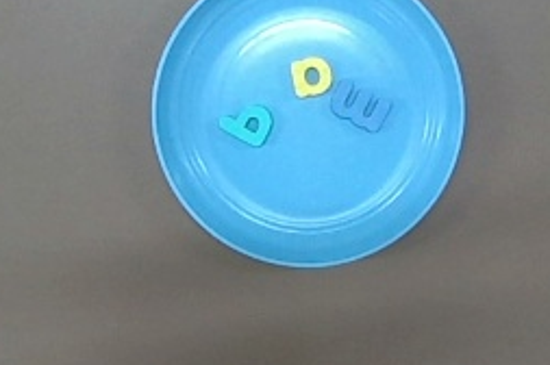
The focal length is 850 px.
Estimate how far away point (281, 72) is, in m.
0.547
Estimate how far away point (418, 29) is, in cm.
52.9
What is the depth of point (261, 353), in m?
0.585
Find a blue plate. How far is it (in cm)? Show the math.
Pixel: (305, 209)
Endpoints: (197, 2), (419, 223)
Size in pixels = √((419 − 197)² + (223 − 2)²) = 313 px
Real size ≈ 19.8 cm
Distance = focal length × real size ÷ size in pixels = 850 × 19.8 ÷ 313 = 53.8 cm
